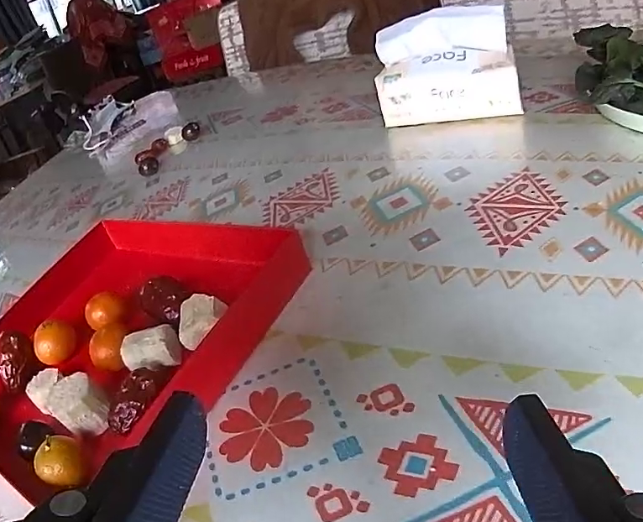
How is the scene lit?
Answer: Daylight, with glare on the table
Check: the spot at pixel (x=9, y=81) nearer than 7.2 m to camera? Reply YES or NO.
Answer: YES
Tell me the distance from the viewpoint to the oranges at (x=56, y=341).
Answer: Depth: 0.343 m.
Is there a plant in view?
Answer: Yes, at the right edge.
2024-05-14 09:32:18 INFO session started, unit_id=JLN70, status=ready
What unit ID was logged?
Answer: The logged unit ID is JLN70.
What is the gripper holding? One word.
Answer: Nothing
